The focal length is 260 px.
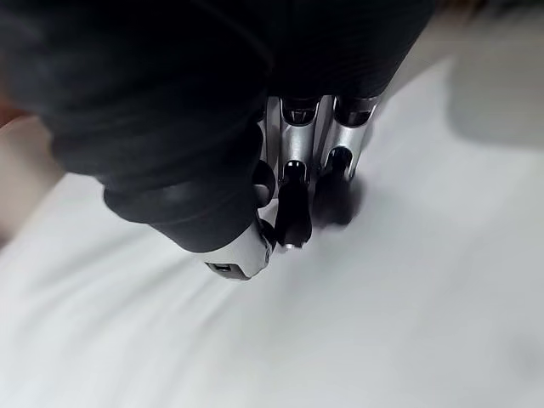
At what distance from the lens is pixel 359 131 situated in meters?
0.111

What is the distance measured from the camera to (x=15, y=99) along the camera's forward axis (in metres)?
0.040

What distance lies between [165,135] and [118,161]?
11 millimetres

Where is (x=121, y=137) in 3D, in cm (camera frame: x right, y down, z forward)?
(-2.4, -1.3, 4.2)

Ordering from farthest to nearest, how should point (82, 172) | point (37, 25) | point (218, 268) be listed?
point (218, 268) > point (82, 172) > point (37, 25)

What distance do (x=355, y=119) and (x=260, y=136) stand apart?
61mm

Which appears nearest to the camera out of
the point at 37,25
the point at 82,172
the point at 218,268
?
the point at 37,25

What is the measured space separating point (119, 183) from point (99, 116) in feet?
0.050

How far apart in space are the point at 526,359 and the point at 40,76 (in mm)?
170

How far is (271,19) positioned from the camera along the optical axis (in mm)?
46

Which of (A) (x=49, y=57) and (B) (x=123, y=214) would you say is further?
(B) (x=123, y=214)

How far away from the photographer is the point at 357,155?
12.2 centimetres

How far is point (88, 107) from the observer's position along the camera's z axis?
38 millimetres

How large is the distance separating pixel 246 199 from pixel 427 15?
0.184 ft

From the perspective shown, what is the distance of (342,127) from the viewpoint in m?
0.111

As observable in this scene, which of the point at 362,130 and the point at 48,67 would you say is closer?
the point at 48,67

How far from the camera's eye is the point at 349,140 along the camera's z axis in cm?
11.5

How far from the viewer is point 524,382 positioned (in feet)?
0.323

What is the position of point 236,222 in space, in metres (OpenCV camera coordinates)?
(-0.008, 0.002, 0.072)

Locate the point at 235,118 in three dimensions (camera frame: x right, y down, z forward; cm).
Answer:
(-0.6, -1.8, 4.8)

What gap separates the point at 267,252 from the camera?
104mm

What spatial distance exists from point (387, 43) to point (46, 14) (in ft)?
0.200
